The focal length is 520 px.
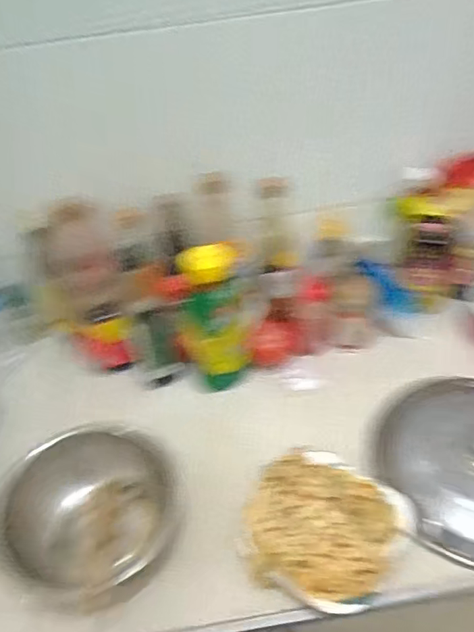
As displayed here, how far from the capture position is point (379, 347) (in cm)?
85.7

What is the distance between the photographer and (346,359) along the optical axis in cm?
86.2

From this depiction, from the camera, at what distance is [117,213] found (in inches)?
32.33

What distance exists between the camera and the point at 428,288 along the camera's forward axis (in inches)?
33.22

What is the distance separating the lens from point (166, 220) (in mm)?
849

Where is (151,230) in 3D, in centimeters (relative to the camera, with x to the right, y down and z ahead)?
(-13.4, -13.2, 84.6)

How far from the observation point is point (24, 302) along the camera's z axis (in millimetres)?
913

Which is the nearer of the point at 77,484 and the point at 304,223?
the point at 77,484

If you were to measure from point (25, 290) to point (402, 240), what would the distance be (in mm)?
641

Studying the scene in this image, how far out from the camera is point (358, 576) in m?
0.56

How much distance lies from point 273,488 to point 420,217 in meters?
0.50

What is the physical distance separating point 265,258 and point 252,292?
0.09 m

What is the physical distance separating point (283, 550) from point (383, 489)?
0.492 feet

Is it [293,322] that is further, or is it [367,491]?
[293,322]

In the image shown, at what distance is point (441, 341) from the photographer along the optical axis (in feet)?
2.76

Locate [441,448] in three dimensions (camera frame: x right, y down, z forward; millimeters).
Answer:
(291, 190, 719)

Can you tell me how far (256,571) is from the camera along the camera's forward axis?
585 millimetres

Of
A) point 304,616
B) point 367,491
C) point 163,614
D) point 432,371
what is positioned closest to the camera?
point 304,616

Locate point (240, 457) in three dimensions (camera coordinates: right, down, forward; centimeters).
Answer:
(0.6, 23.5, 83.8)

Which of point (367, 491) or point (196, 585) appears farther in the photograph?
point (196, 585)

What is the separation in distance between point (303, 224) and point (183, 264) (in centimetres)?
30.6

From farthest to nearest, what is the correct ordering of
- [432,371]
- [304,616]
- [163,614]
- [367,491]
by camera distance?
1. [432,371]
2. [163,614]
3. [367,491]
4. [304,616]

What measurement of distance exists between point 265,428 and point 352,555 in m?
0.30
